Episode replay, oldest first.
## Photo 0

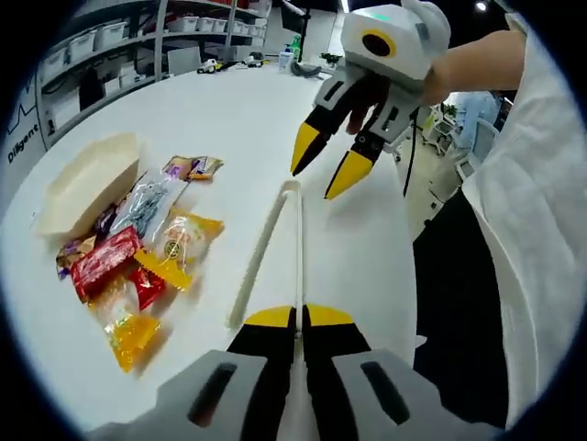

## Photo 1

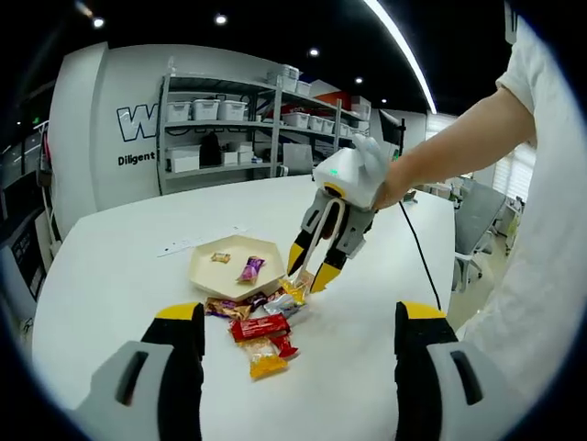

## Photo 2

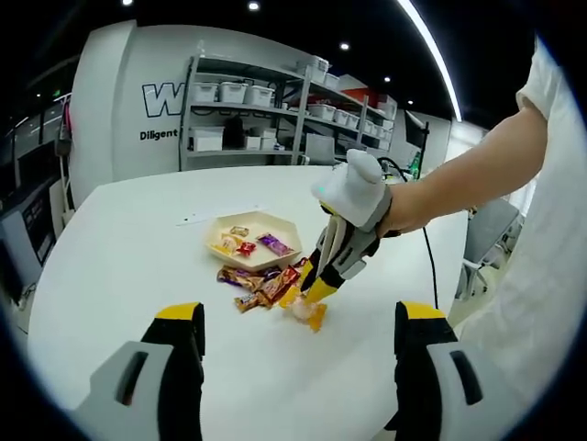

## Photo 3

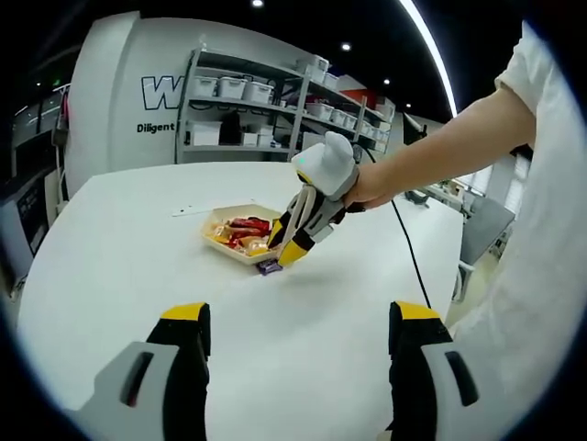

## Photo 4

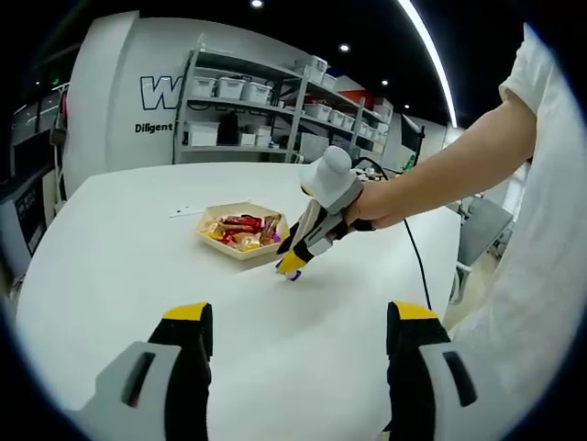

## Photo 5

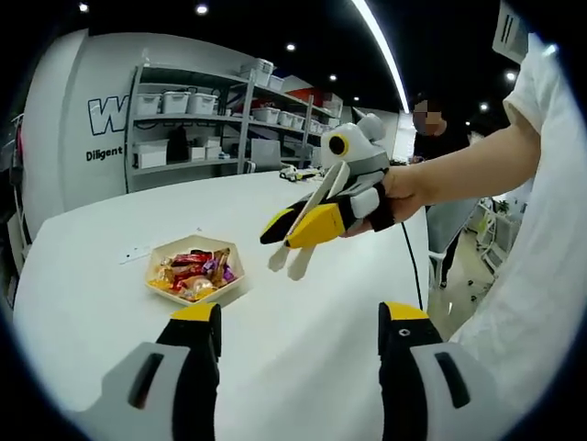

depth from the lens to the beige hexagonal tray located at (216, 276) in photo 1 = 0.37m
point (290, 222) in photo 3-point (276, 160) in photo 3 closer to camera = Point (290, 222) in photo 3
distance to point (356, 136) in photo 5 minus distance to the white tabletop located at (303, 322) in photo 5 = -0.09m
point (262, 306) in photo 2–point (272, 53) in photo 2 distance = 3.41m
